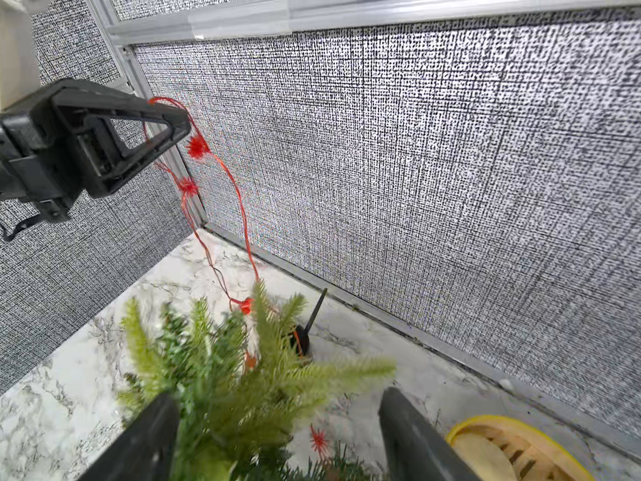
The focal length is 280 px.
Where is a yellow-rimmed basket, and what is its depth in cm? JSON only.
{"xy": [541, 459], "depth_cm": 34.0}
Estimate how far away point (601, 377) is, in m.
0.338
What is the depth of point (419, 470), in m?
0.071
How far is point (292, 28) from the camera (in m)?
0.313
